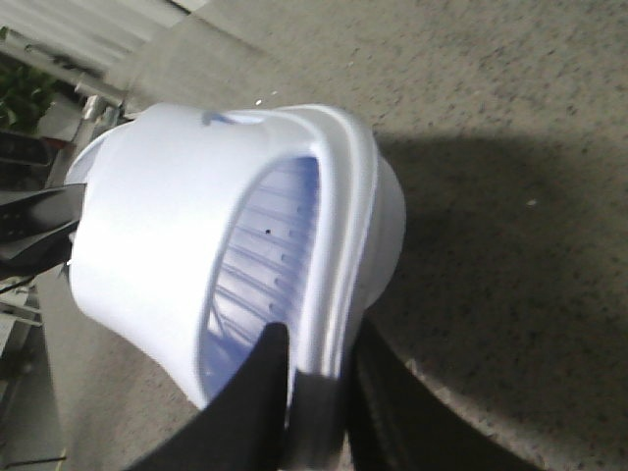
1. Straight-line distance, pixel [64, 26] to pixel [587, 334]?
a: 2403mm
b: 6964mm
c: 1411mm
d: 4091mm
c
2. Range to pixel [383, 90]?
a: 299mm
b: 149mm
a
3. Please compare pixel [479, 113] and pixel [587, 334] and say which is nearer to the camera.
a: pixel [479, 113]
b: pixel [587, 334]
b
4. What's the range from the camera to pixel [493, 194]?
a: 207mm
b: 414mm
a
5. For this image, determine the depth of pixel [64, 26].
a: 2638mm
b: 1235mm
b
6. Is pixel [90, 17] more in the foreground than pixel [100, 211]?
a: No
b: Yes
a
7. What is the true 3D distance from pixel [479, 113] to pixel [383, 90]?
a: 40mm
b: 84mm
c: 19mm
b
